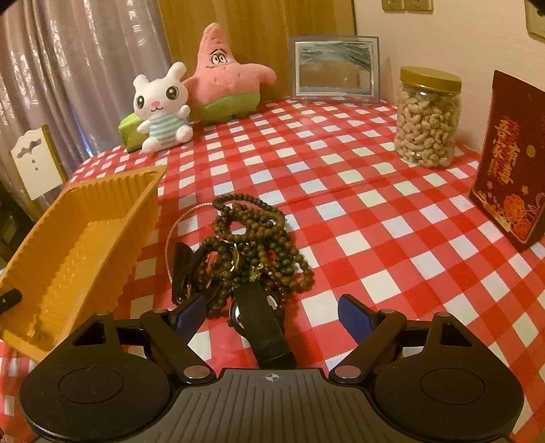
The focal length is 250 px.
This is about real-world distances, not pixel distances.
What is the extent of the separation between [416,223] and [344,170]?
134mm

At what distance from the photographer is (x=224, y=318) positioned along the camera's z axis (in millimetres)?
207

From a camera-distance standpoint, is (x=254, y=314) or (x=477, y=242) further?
(x=477, y=242)

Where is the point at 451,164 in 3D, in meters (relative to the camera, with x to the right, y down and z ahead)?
(0.283, -0.094, 0.331)

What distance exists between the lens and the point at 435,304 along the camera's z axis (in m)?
0.180

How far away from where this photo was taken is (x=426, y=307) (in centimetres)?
18.0

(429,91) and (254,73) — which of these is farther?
(254,73)

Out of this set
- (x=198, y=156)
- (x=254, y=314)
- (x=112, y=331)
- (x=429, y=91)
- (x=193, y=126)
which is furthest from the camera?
(x=193, y=126)

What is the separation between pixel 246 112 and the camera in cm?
58.2

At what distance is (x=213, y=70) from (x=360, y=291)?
53.6 centimetres

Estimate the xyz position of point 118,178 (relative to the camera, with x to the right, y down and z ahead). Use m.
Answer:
(-0.218, -0.064, 0.317)

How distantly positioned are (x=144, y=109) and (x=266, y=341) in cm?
51.8

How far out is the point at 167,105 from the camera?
0.465m

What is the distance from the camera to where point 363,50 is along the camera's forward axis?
0.486 meters

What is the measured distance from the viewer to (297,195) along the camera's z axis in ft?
1.056

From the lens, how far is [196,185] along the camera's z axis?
1.257ft

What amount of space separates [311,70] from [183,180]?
1.375 ft
